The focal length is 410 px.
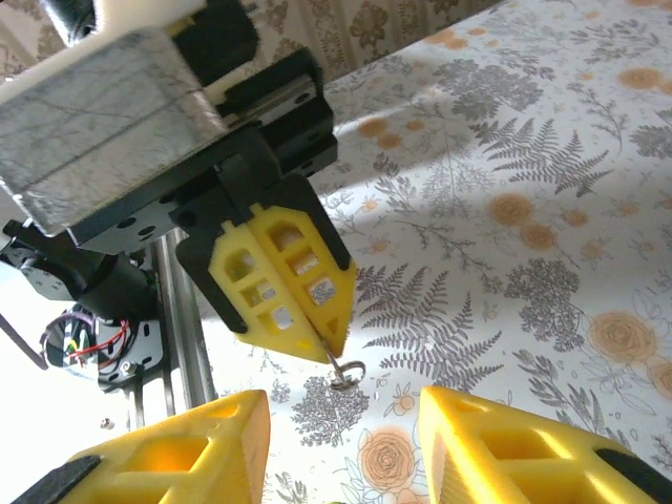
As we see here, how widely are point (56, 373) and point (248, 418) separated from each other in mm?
454

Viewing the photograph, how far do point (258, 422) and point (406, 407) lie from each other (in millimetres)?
251

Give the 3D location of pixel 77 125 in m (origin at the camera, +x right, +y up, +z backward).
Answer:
(-0.048, 0.023, -0.074)

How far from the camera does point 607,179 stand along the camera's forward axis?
1.267ft

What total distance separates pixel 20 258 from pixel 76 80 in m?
0.337

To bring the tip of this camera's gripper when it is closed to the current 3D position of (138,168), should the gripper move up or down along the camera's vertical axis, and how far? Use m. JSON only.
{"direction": "up", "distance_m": 0.052}

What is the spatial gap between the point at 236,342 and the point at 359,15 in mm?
549

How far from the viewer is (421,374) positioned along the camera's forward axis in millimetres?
323

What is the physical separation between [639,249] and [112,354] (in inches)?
19.29

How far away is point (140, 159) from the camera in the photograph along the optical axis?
0.256ft

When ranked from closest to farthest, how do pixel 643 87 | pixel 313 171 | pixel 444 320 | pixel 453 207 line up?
pixel 313 171 → pixel 444 320 → pixel 453 207 → pixel 643 87

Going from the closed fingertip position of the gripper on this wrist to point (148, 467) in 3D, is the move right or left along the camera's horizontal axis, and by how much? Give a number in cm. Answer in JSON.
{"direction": "left", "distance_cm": 3.3}

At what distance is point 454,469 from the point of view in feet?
0.222

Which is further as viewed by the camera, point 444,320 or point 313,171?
point 444,320

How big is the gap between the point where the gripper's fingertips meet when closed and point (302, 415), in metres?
0.254

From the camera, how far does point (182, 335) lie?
1.332 ft

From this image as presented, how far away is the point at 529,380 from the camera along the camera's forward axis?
0.299 meters

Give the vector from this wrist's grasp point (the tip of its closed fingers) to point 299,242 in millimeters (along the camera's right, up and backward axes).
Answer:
(-15, 39, -50)

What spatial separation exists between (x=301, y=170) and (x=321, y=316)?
0.239 feet

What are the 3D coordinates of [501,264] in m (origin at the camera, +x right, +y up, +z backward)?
(0.144, -0.011, -0.362)

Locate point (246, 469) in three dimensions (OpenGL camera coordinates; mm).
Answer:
(-17, -39, -74)

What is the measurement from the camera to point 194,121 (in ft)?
0.256

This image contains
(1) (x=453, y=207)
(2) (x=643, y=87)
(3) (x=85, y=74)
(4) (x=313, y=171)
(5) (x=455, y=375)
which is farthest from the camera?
(2) (x=643, y=87)

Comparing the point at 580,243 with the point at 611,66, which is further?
the point at 611,66

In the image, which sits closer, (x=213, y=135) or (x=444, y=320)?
(x=213, y=135)

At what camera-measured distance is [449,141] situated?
47.5 cm

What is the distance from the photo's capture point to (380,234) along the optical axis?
41.8 cm
